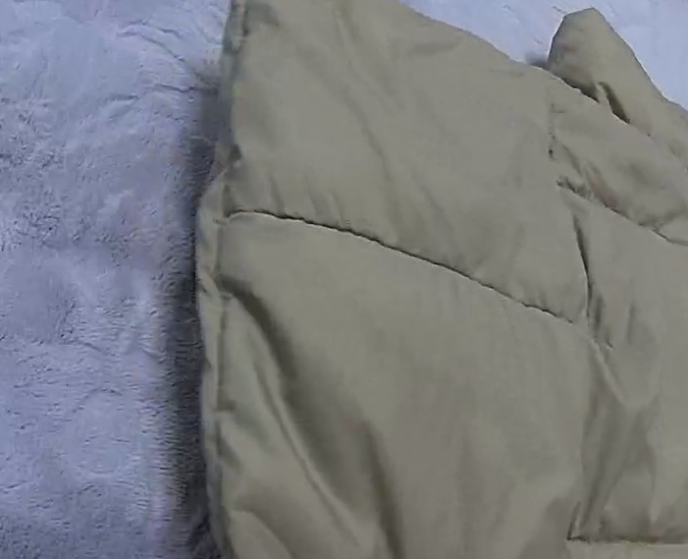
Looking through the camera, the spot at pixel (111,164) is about 7 in away.
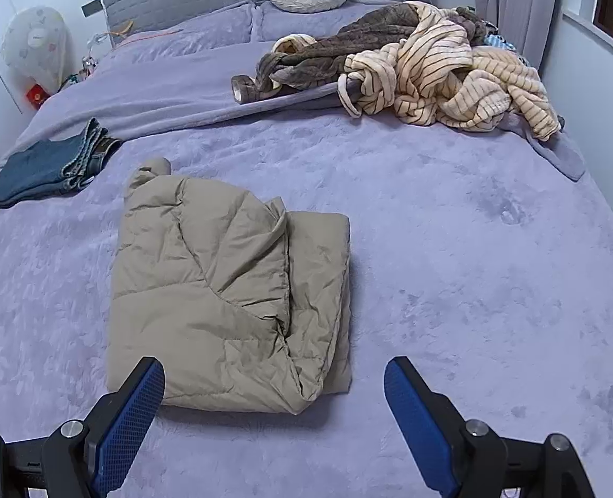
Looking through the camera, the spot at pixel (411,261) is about 18 in away.
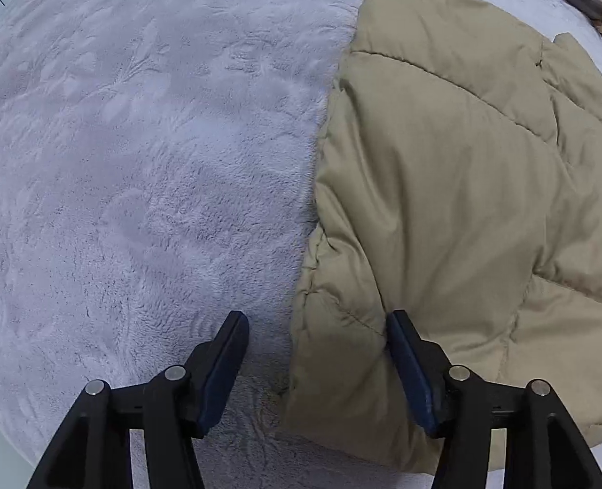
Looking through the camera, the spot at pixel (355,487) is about 4 in away.
